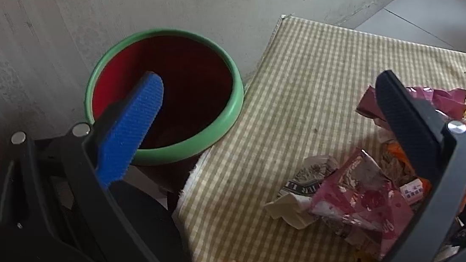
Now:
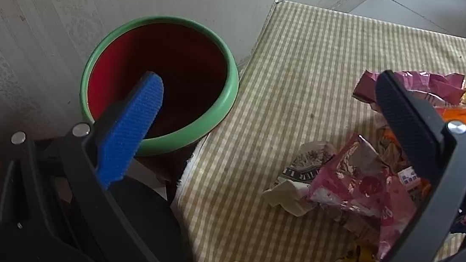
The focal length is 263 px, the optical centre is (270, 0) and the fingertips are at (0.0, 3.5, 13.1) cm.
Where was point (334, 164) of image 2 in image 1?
[336, 178]
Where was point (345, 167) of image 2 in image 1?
[348, 181]
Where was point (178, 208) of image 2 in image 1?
[180, 218]
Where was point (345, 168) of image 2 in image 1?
[348, 182]
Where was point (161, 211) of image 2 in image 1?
[162, 219]
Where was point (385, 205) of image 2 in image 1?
[386, 219]
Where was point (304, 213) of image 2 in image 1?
[305, 226]
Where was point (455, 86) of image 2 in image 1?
[459, 101]
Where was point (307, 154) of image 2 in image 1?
[309, 168]
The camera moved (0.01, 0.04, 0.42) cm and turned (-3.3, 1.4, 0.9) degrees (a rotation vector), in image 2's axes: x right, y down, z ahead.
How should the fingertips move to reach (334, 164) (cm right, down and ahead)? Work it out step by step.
In image 1: (336, 178)
Lens distortion: too large to triangulate
Estimated depth ≈ 20.2 cm
Right of the camera ≈ 5.9 cm
Down from the camera ≈ 15.2 cm
From the fingertips = (right, down, depth) - fingertips = (5.9, 15.2, 20.2) - (0.0, 3.5, 13.1) = (5.9, 11.7, 7.1) cm
Between the fingers? no
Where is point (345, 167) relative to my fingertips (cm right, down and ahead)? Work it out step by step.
In image 1: (348, 181)
Lens distortion: too large to triangulate
Estimated depth ≈ 20.1 cm
Right of the camera ≈ 7.1 cm
Down from the camera ≈ 15.7 cm
From the fingertips = (right, down, depth) - fingertips = (7.1, 15.7, 20.1) - (0.0, 3.5, 13.1) = (7.1, 12.2, 7.0) cm
Between the fingers? no
